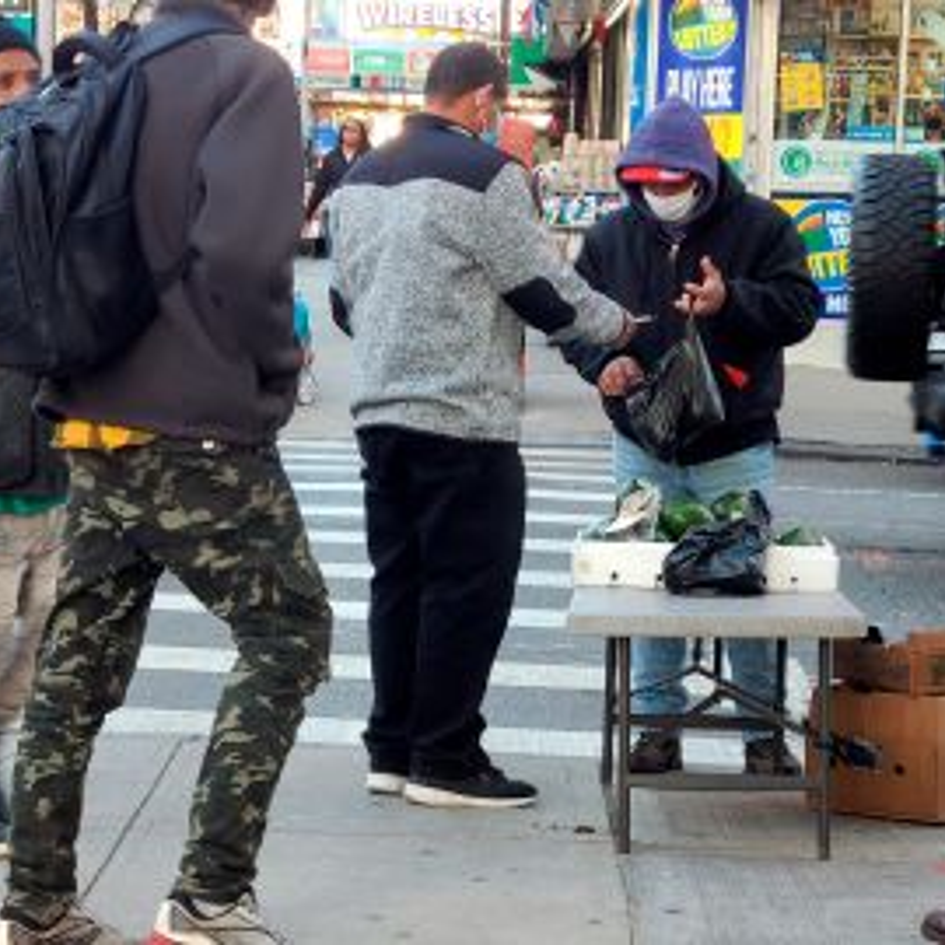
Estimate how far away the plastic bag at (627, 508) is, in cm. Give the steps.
Edge pixels: (582, 534), (657, 534)
Physical size ≈ 19.2 cm
Size in pixels = 657 − 582 = 75 px
Focal length ≈ 2480 px
Distance = focal length × physical size ÷ size in pixels = 2480 × 19.2 ÷ 75 = 634.9 cm
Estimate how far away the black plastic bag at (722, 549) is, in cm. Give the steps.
Edge pixels: (660, 572), (766, 572)
Physical size ≈ 25.8 cm
Size in pixels = 766 − 660 = 106 px
Distance = focal length × physical size ÷ size in pixels = 2480 × 25.8 ÷ 106 = 603.6 cm
